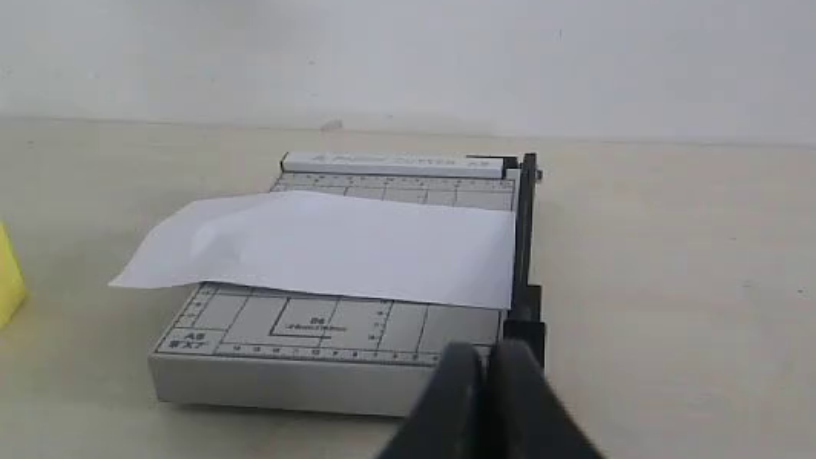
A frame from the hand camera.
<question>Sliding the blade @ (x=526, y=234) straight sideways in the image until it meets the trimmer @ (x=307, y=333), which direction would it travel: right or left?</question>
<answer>left</answer>
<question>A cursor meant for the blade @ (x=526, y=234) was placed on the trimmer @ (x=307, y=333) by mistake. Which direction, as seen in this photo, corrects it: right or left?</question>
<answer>right</answer>
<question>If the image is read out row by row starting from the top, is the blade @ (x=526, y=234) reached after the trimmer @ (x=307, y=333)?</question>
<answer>no</answer>
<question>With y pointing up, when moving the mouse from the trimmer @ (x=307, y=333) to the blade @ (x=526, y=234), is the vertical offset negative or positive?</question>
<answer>positive</answer>
